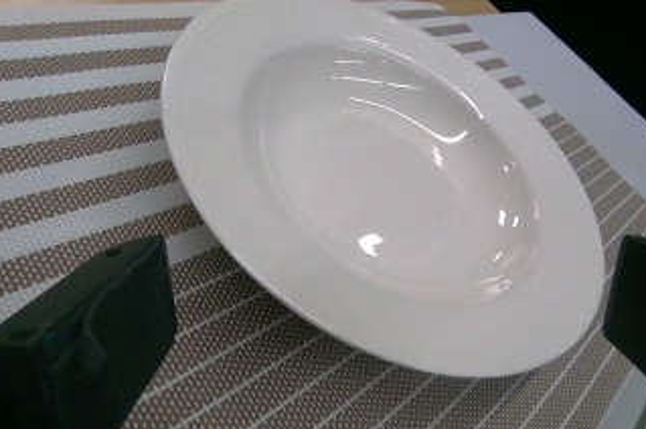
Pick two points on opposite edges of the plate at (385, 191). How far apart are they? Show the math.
Real span ~ 19.7 cm
Edges: (174, 48), (587, 323)
Span in pixels = sqrt((587 - 174)**2 + (323 - 48)**2) = 496 px
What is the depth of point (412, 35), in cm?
26.0
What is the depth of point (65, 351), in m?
0.058
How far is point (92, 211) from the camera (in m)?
0.158
